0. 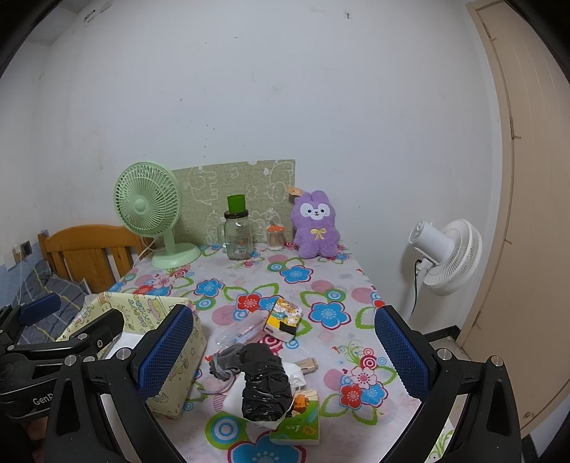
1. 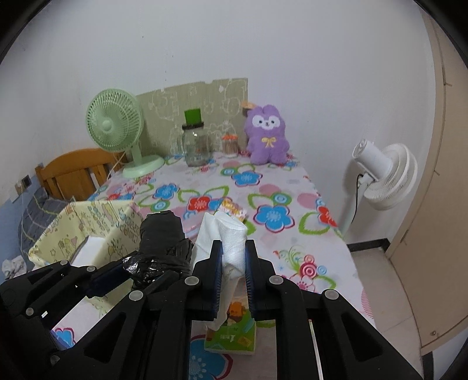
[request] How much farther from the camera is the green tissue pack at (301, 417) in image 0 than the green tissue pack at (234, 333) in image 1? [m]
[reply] 0.035 metres.
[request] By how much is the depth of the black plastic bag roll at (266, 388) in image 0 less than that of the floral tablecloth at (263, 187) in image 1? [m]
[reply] 0.258 metres.
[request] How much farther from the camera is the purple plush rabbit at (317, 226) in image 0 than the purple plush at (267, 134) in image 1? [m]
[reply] 0.104 metres.
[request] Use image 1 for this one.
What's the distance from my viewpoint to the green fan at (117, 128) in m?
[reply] 0.424 metres.
